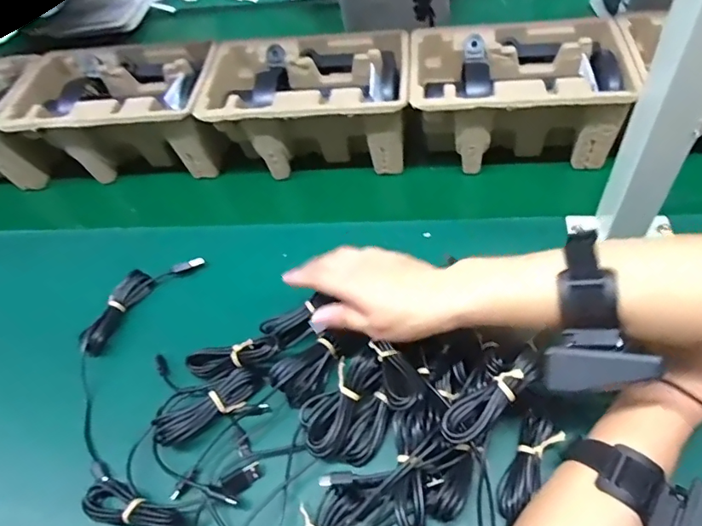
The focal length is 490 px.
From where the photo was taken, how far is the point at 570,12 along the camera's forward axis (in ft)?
2.497

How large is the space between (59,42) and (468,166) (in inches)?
29.51

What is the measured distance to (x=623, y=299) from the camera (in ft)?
0.971

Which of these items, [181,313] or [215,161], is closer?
[181,313]

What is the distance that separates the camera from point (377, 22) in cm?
70.7

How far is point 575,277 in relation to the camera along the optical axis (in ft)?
1.005

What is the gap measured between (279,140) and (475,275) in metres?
0.310

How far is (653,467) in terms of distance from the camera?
0.999 feet

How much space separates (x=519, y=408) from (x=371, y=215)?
0.306 metres

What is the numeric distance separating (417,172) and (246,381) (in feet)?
1.020

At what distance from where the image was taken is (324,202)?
615mm

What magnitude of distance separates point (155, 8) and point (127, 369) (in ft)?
2.305

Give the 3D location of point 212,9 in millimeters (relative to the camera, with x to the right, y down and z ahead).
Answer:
(-238, -441, 883)

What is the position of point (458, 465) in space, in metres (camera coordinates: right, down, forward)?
(0.082, 0.153, 0.368)

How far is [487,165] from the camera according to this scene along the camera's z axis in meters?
0.578

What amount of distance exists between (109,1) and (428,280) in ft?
2.882

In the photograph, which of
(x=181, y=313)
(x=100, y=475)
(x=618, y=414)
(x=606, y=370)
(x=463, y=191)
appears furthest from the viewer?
(x=463, y=191)

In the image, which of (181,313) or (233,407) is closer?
(233,407)

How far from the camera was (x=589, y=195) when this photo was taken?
21.56 inches

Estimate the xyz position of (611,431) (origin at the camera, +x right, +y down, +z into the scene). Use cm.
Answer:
(18.9, 12.2, 34.4)

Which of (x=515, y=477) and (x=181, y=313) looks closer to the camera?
(x=515, y=477)

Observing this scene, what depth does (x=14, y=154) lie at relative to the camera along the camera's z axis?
2.044 feet

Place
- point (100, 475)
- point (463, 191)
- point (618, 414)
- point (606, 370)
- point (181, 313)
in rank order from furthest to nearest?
point (463, 191), point (181, 313), point (100, 475), point (618, 414), point (606, 370)
